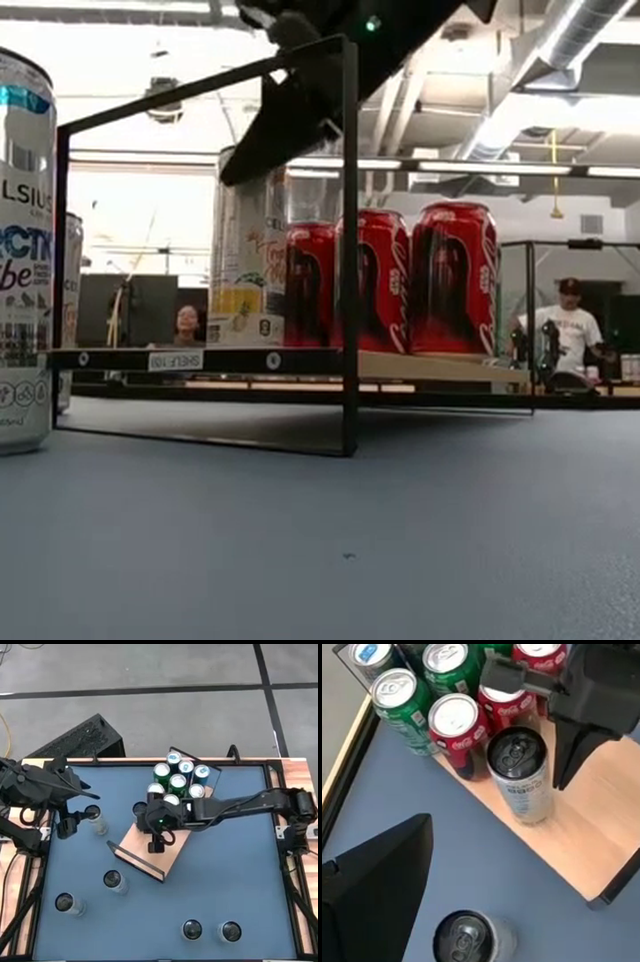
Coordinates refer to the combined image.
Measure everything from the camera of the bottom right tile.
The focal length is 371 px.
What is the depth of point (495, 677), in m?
0.299
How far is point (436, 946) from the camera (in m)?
0.320
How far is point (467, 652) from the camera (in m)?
0.433
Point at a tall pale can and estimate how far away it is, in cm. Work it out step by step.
Location: (521, 774)
Opposite edges: (493, 779), (547, 771)
Size in pixels = sqrt((547 - 493)^2 + (779 - 771)^2) = 55 px
Physical size: about 5.1 cm
Distance = focal length * physical size / size in pixels = 371 * 5.1 / 55 = 34.4 cm
